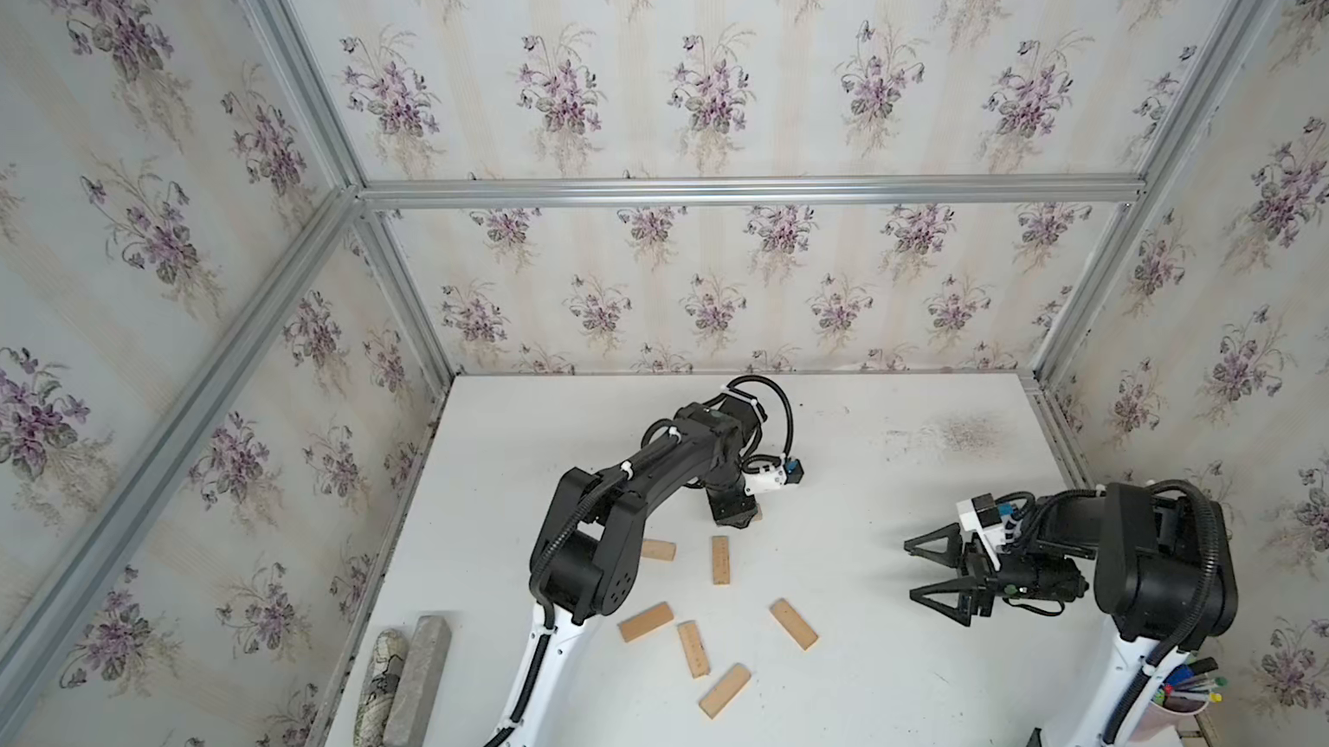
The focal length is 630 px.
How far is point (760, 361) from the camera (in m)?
1.253
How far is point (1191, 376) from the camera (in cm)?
91.5
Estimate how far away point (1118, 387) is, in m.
1.075
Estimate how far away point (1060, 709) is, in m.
0.659
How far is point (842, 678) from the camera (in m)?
0.863
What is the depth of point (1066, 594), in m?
0.792
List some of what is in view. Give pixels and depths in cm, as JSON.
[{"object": "wooden block", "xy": [791, 620], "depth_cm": 91.3}, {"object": "pink cup with pens", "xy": [1185, 690], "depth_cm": 76.6}, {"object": "wooden block", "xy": [696, 656], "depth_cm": 87.3}, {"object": "wooden block", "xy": [715, 700], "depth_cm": 83.7}]
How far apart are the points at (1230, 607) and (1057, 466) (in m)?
0.601
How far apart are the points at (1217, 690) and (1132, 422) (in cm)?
46.3
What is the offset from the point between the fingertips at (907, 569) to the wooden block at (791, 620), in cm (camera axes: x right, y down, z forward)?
-14.8, 8.7, 6.8
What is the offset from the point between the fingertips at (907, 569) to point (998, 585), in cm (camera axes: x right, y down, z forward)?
9.6, 0.7, -6.0
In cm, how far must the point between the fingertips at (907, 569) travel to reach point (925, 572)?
14.0
